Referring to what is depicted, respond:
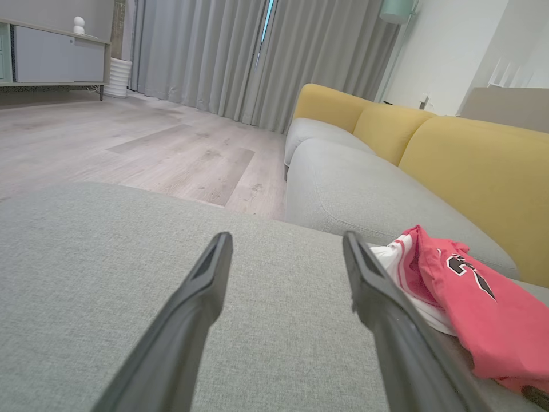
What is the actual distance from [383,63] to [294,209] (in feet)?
10.430

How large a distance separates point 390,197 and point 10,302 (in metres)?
0.782

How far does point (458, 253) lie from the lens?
0.369 metres

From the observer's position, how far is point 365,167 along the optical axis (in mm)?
1077

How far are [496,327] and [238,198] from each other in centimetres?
123.3

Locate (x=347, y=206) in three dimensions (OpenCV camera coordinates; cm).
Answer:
(17.8, 0.1, 66.9)

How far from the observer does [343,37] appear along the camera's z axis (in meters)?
3.190

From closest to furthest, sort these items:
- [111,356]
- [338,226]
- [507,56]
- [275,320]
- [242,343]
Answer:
[111,356] < [242,343] < [275,320] < [338,226] < [507,56]

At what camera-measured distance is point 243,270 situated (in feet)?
0.946

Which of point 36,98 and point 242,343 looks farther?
point 36,98

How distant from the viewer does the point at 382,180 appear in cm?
93.7

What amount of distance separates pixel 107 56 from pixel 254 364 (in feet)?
9.737

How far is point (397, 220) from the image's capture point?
66.1cm

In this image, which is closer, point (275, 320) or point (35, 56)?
point (275, 320)

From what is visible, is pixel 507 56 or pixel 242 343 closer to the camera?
pixel 242 343

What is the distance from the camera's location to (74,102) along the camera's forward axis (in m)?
2.249

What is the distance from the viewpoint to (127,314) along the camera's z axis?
210 millimetres

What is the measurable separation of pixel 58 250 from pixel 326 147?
1217 mm

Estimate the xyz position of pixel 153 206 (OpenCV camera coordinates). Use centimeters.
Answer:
(-16.3, 0.1, 38.4)

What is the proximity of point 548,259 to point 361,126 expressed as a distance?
6.652 ft

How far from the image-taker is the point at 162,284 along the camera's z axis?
0.245m

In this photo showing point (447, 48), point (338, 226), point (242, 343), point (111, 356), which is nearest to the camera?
point (111, 356)

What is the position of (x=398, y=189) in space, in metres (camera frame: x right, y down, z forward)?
(0.402, -0.054, 0.892)
